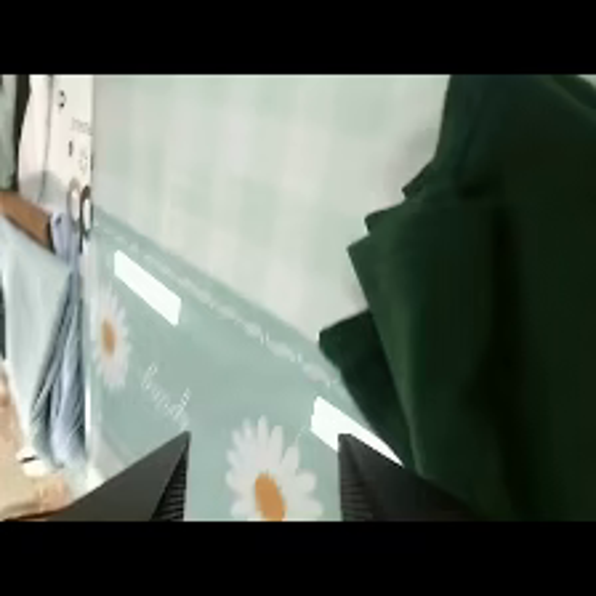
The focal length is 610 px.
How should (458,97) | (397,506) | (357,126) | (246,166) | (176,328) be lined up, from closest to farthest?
(397,506) < (458,97) < (357,126) < (246,166) < (176,328)

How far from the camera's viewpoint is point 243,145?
398 millimetres

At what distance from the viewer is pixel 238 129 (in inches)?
15.82

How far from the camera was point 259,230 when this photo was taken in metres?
0.39

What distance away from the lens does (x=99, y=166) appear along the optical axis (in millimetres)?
630

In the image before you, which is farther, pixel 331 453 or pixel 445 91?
pixel 331 453

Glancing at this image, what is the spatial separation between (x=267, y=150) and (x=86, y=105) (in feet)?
1.15

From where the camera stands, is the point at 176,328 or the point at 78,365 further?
the point at 78,365

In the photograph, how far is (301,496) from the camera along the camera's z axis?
15.04 inches

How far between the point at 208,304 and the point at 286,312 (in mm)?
101

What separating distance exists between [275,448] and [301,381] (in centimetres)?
5.9

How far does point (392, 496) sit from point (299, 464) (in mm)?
240

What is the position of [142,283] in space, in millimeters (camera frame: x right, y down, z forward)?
(-108, -45, 567)

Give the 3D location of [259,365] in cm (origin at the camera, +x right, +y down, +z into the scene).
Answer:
(0.1, 2.3, 41.2)

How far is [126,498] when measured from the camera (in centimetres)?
14.2

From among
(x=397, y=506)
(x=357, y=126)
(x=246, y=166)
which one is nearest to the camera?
(x=397, y=506)

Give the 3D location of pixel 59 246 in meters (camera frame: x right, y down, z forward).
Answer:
(-0.255, -0.110, 0.783)

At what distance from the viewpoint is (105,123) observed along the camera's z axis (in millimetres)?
606

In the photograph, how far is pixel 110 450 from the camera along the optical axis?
2.268ft

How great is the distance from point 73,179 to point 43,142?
0.13m

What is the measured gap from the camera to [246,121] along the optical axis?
392 millimetres

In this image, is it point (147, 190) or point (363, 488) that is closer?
point (363, 488)

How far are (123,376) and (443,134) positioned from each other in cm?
45.4
